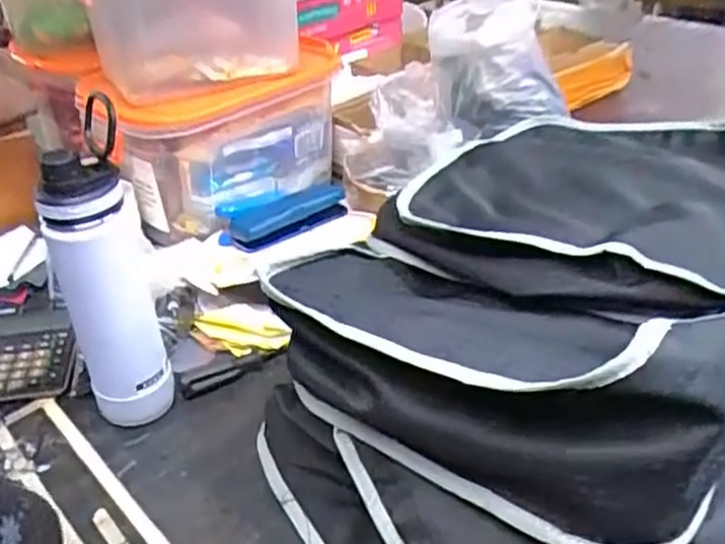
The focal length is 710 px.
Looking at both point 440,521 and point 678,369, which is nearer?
point 678,369

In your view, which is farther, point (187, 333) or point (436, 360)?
point (187, 333)

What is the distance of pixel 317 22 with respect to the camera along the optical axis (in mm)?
1205

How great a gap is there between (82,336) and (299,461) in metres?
0.233

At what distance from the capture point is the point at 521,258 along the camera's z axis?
562 millimetres

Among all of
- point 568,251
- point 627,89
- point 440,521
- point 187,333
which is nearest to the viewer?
point 440,521

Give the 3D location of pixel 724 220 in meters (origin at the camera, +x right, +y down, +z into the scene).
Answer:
(0.292, -0.041, 0.597)

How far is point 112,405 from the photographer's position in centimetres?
69.6

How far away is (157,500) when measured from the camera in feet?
2.003

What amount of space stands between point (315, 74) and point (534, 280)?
546 millimetres

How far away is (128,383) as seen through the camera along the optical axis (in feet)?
2.138

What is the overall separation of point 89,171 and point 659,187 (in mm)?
494

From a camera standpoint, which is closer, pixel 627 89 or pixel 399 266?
pixel 399 266

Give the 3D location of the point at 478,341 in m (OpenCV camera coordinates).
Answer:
(0.072, 0.044, 0.453)

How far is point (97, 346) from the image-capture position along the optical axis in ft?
2.116

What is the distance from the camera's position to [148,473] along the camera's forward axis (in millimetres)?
635

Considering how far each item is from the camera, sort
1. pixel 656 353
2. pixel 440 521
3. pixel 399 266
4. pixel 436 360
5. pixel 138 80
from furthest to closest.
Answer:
pixel 138 80 > pixel 399 266 > pixel 440 521 > pixel 436 360 > pixel 656 353

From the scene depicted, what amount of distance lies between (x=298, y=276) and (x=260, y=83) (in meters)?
0.438

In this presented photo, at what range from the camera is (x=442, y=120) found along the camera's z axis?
101.2cm

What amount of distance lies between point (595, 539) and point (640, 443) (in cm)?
7.1

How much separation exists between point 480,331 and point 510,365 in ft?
0.133

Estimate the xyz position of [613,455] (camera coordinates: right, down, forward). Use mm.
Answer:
(144, 105, 419)

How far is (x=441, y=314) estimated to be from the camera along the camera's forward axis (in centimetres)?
48.6
